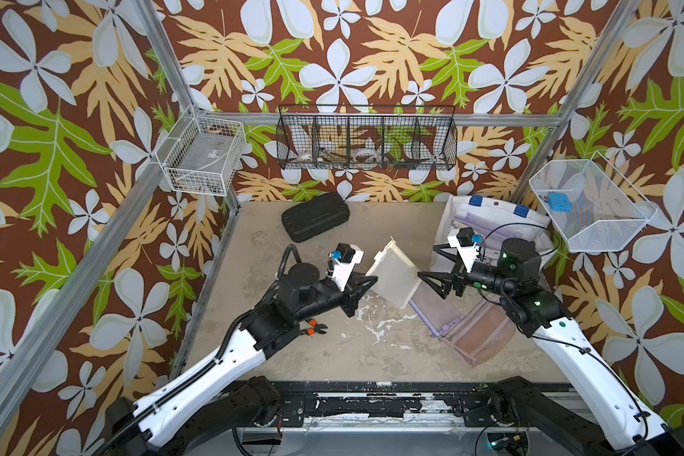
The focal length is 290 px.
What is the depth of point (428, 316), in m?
0.922
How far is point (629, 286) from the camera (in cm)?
71.9
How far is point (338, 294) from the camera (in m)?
0.591
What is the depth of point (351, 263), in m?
0.577
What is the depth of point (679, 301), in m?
0.603
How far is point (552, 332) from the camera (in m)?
0.492
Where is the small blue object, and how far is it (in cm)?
(558, 202), 87.3 cm
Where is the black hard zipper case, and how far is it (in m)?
(330, 208), 1.146 m
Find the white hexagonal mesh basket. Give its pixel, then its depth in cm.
(606, 214), 78.7 cm
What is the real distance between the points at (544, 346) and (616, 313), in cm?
42.7
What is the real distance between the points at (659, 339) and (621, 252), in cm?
21.1
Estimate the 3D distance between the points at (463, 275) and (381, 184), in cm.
67.1
